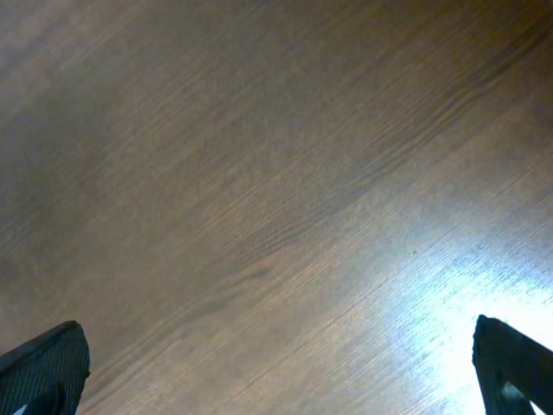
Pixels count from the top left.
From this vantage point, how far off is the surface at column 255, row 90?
360 mm from the camera.
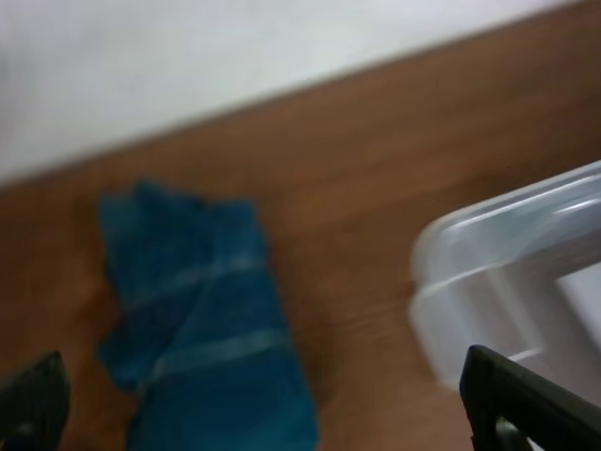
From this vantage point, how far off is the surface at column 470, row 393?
95 mm from the camera.
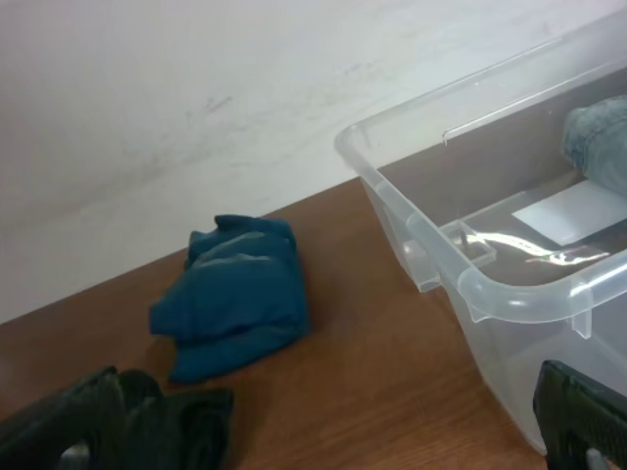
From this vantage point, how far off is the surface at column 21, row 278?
659 mm from the camera.
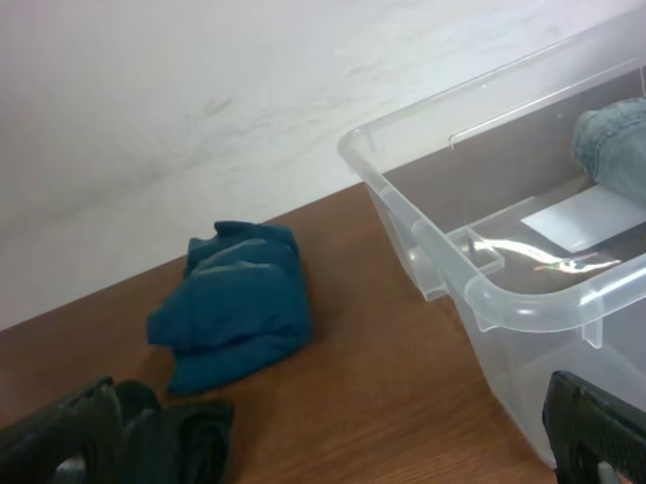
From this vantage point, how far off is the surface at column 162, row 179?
607 mm from the camera.
